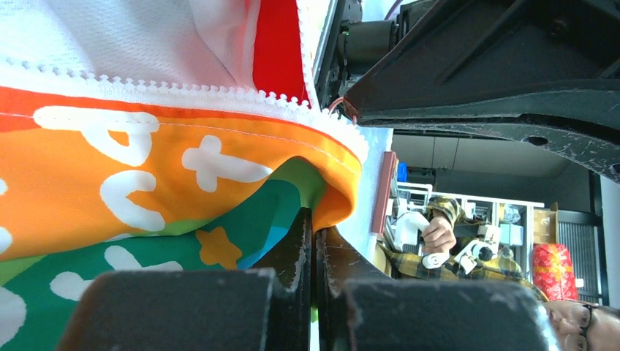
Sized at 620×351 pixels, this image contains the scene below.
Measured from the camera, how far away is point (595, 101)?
10.4 cm

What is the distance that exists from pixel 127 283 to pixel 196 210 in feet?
0.269

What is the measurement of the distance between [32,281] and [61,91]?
4.9 centimetres

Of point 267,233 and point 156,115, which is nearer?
point 156,115

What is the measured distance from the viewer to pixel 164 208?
0.105 metres

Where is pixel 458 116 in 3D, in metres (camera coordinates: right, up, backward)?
(0.057, 0.023, -0.124)

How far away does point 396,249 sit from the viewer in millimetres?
1091

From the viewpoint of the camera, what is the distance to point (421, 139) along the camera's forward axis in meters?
4.431

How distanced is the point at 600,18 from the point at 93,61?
6.55 inches

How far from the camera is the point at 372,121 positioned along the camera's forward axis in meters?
0.133

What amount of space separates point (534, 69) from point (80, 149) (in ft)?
0.501

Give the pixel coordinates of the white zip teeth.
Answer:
(183, 91)

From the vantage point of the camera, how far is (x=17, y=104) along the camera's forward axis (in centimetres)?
7.6

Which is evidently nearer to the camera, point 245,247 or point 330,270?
point 330,270

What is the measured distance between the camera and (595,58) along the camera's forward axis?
0.366 feet

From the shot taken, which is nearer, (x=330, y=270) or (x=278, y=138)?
(x=330, y=270)

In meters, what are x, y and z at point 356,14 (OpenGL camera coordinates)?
(0.055, 0.216, -0.422)

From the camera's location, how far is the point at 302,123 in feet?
0.324
